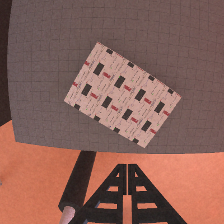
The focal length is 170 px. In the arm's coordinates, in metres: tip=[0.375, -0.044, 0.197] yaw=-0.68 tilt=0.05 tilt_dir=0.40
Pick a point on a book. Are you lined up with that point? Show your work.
Book: pixel (121, 95)
Where the gripper would land: (124, 96)
Offset right in the picture ≈ -0.005 m
Offset up in the picture ≈ 0.001 m
Picture right, in the arm's axes = (cos(yaw), sin(yaw)) = (cos(-0.68), sin(-0.68)) = (0.778, -0.629)
Picture up, in the arm's axes = (-sin(yaw), cos(yaw)) = (0.629, 0.778)
Move = offset right * picture right + offset up * picture up = -0.005 * (0.778, -0.629) + 0.001 * (0.629, 0.778) = (-0.003, 0.004) m
Target = tip + move = (0.375, -0.044) + (-0.003, 0.004) = (0.372, -0.040) m
Length of the move = sqrt((-0.003)^2 + 0.004^2) = 0.005 m
Lined up (within 0.02 m)? 0.005 < 0.02, so yes
